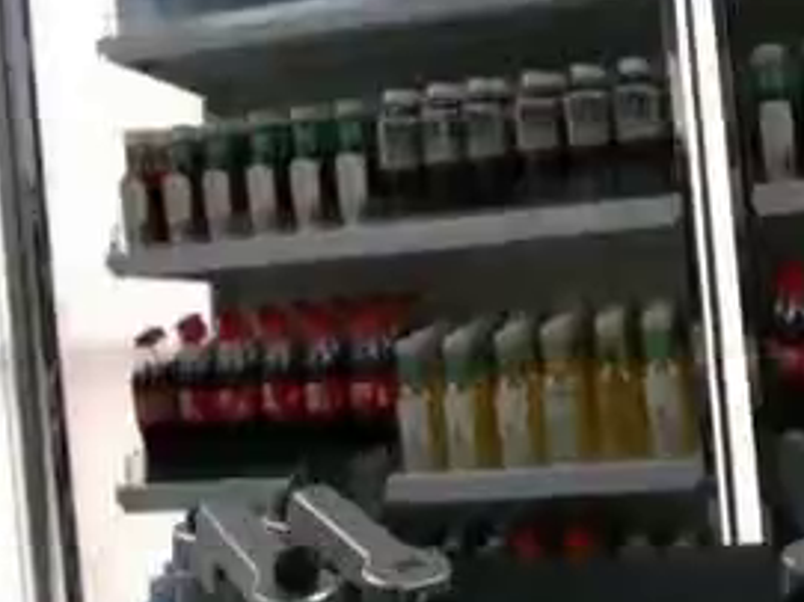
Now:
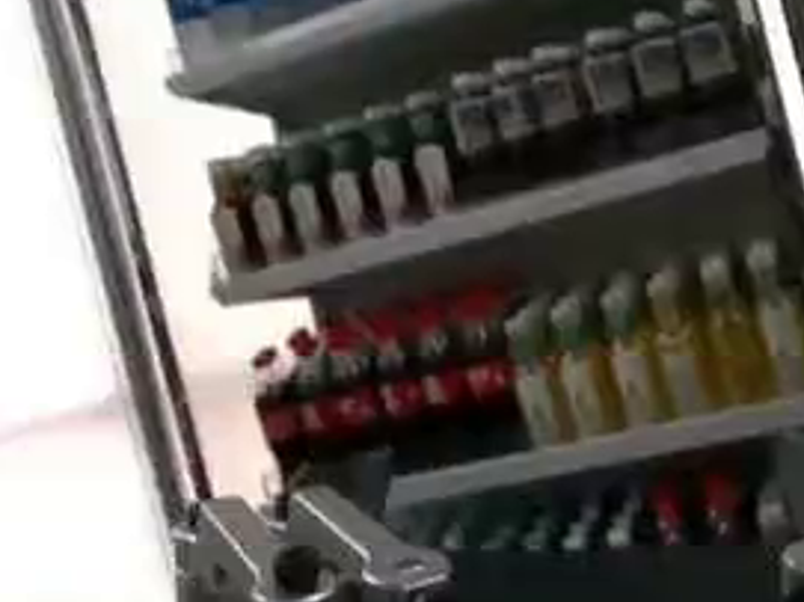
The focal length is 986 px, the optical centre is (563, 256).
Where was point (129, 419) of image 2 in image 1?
[4, 379]
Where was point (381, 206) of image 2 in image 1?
[294, 205]
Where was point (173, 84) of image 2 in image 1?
[104, 47]
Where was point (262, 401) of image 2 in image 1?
[139, 381]
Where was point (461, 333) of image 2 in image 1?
[352, 345]
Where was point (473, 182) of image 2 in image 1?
[389, 198]
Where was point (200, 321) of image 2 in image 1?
[93, 289]
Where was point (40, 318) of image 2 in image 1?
out of view
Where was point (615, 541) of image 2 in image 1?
hidden
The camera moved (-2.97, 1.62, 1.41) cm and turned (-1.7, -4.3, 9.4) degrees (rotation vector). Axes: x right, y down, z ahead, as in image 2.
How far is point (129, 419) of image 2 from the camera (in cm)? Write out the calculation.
In image 1: (4, 379)
Lens distortion: small
Corrected for the turn = (4, 379) rotated by (1.7, 4.3, -9.4) degrees = (124, 425)
Disparity in y = 425 - 419 = 6 px, too small to triangulate
Estimated depth ≈ 236.8 cm
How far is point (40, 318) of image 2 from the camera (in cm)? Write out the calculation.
In image 1: out of view, so can't triangulate
Estimated depth ≈ 245.5 cm
